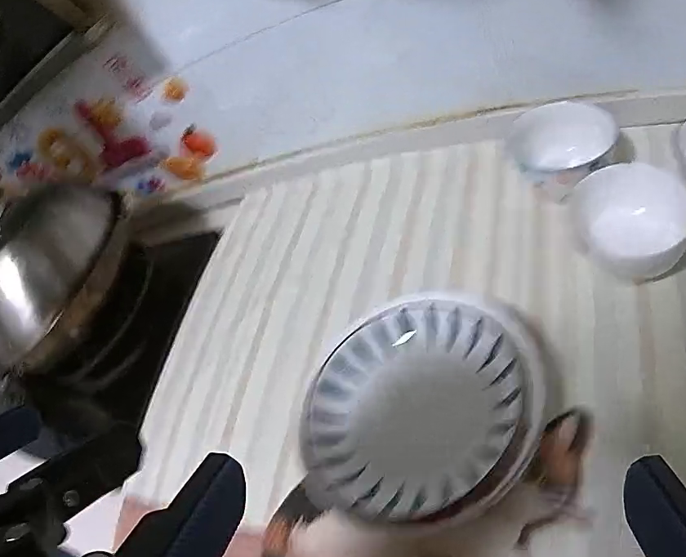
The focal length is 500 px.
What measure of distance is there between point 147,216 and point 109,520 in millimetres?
533

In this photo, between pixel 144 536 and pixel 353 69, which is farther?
pixel 353 69

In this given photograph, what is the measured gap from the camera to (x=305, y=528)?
391 mm

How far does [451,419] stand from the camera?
374mm

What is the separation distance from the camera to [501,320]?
14.82 inches

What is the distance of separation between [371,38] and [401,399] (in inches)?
15.27

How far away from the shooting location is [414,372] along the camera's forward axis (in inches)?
16.36

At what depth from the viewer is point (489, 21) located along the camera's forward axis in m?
0.468

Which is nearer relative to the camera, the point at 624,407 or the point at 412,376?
the point at 624,407

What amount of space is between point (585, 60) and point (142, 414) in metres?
0.661

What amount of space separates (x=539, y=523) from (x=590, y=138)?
37.4cm

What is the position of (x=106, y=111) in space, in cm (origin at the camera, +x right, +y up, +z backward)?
(-37.3, 25.9, -69.1)

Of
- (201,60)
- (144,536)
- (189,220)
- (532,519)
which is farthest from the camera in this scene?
(189,220)

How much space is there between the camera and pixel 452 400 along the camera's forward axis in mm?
383

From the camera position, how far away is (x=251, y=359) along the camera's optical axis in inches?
21.49

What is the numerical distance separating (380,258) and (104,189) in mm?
401

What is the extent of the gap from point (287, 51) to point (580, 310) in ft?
1.430

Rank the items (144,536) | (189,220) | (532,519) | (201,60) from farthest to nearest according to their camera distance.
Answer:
(189,220), (201,60), (532,519), (144,536)

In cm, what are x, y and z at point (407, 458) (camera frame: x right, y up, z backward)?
(4.8, -13.9, -36.9)

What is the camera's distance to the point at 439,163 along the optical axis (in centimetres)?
59.9

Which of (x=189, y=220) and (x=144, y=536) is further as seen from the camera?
(x=189, y=220)

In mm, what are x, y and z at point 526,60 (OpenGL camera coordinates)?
(191, 245, -493)

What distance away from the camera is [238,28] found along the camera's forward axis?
1.779ft
